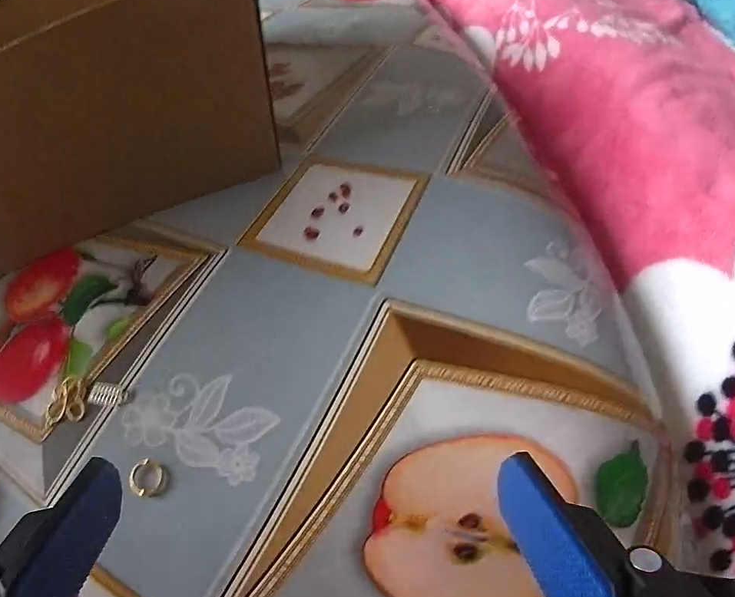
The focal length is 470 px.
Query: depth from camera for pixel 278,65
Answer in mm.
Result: Looking through the camera, pixel 278,65 is about 306 millimetres away.
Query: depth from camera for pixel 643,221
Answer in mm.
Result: Looking through the camera, pixel 643,221 is about 215 millimetres away.
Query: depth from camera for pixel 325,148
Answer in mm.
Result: Looking through the camera, pixel 325,148 is about 241 millimetres away.
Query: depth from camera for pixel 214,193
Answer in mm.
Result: Looking through the camera, pixel 214,193 is about 225 millimetres away.
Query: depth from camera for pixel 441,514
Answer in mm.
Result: Looking through the camera, pixel 441,514 is about 133 millimetres away.
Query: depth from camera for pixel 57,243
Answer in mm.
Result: Looking through the camera, pixel 57,243 is about 201 millimetres away.
